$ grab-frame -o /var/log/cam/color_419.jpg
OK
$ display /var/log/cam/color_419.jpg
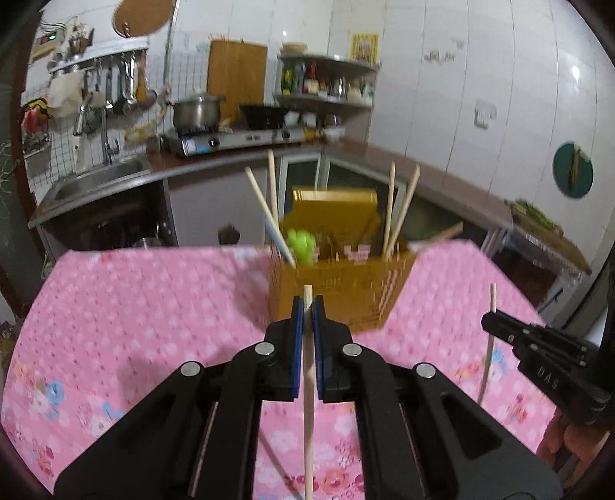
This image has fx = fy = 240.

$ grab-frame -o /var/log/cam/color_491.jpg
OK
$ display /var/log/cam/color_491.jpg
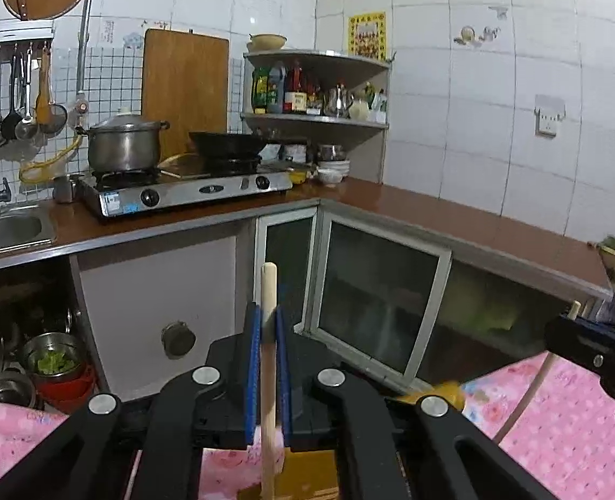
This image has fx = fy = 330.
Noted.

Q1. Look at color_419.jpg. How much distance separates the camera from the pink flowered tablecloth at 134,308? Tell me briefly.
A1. Close to 26.9 cm.

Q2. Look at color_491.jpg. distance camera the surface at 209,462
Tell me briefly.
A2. 25.2 cm or so.

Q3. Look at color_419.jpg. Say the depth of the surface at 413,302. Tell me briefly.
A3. The depth is 36.0 cm.

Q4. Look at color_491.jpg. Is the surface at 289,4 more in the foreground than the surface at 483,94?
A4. no

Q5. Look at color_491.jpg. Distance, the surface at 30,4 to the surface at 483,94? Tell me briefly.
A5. ~191.6 cm

